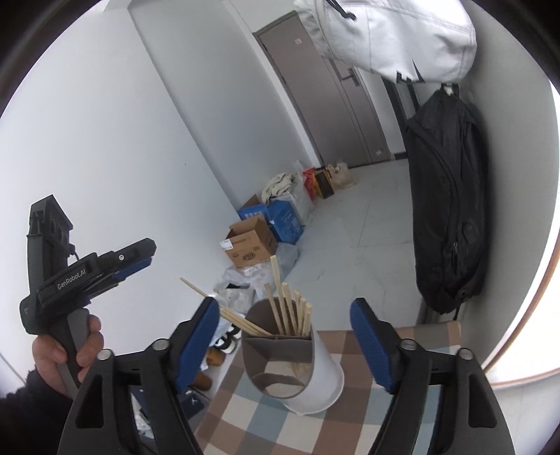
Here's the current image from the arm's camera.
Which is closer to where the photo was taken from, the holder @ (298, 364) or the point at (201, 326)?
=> The point at (201, 326)
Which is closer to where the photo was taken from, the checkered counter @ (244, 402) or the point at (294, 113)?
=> The checkered counter @ (244, 402)
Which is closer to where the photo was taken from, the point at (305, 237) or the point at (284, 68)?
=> The point at (305, 237)
